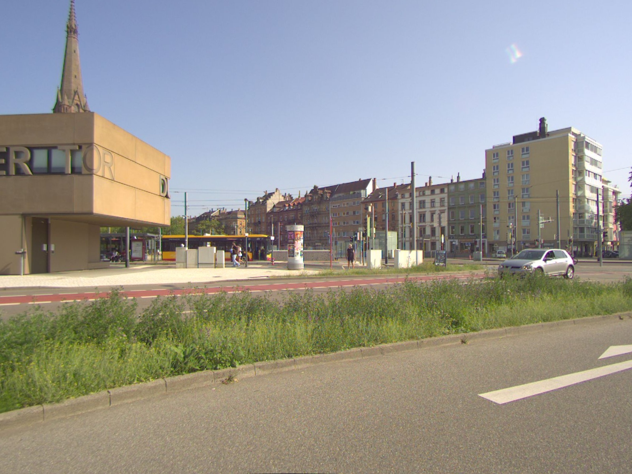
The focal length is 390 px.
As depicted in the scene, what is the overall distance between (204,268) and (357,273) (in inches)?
399

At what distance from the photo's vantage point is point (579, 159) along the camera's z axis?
262 ft

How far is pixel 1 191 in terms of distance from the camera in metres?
17.9

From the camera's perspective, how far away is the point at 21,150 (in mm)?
18043

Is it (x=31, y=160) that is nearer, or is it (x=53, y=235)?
(x=31, y=160)

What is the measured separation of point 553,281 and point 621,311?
230 cm

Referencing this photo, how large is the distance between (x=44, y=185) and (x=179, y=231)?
24120 mm

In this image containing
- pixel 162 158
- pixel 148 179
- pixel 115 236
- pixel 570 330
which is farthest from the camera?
pixel 115 236

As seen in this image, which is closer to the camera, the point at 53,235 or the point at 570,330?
the point at 570,330

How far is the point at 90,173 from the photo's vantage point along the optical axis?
17877mm

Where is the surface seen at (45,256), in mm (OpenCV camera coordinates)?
(-14276, 1013, 19713)

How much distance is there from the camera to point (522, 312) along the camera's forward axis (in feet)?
24.4

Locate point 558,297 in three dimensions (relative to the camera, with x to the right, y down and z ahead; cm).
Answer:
(542, 130, 906)

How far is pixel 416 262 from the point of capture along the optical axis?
22.7 meters

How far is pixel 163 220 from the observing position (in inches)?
1032

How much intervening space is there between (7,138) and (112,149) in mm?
4640

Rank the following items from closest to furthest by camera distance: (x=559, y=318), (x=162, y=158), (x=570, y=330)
1. (x=570, y=330)
2. (x=559, y=318)
3. (x=162, y=158)

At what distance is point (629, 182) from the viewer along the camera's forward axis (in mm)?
77627

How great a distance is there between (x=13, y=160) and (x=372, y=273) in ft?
60.9

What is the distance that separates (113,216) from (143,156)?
469cm

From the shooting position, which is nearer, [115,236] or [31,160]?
[31,160]

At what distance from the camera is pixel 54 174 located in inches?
702

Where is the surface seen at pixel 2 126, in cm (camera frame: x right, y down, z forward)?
(-1517, -515, 1800)
